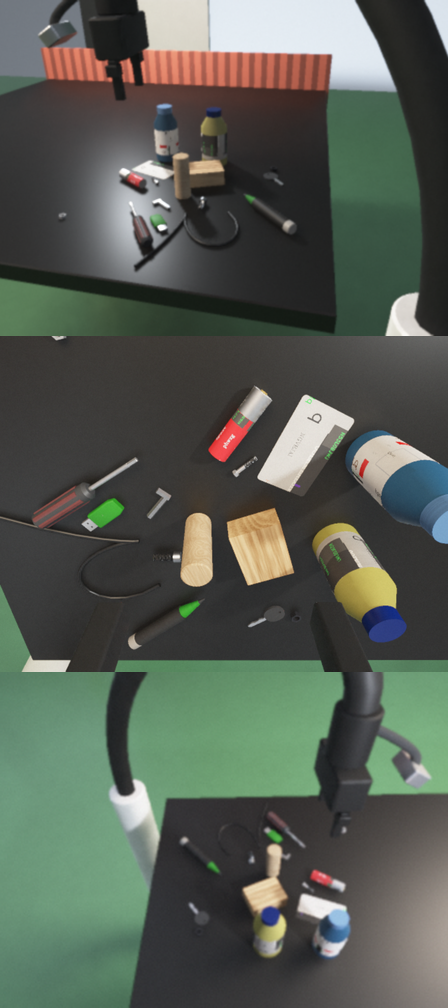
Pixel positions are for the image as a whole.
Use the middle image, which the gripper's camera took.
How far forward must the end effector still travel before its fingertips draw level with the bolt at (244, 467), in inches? 6.9
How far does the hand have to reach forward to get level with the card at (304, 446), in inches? 7.1
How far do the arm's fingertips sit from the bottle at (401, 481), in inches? 6.5
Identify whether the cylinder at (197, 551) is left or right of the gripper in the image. left
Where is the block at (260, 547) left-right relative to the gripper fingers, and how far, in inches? 1.6 to the right
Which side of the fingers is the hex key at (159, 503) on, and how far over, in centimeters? 6.0 to the left
